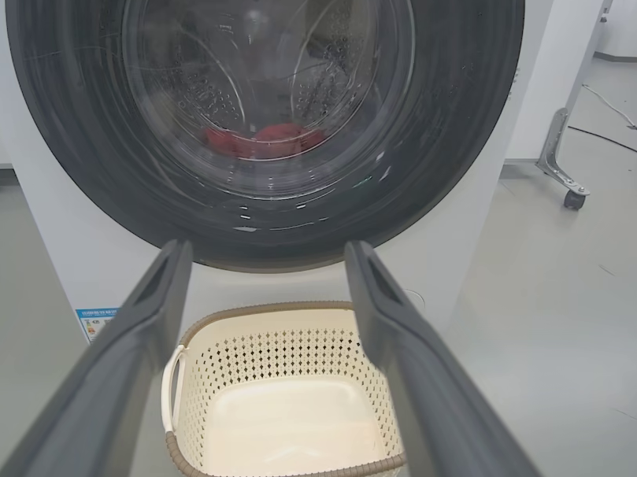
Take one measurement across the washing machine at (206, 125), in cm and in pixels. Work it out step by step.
Physical span: about 53.7 cm
Edge pixels: (1, 125), (512, 125)
Span in pixels = 512 - 1 = 511 px
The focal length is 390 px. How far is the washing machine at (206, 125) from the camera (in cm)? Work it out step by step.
Distance from the camera = focal length * physical span / span in pixels = 390 * 53.7 / 511 = 41.0 cm
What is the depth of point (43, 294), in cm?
72.1
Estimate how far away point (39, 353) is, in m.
0.609
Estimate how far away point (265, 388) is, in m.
0.541
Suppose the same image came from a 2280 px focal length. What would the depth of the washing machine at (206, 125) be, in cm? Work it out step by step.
Distance from the camera = focal length * physical span / span in pixels = 2280 * 53.7 / 511 = 239.6 cm
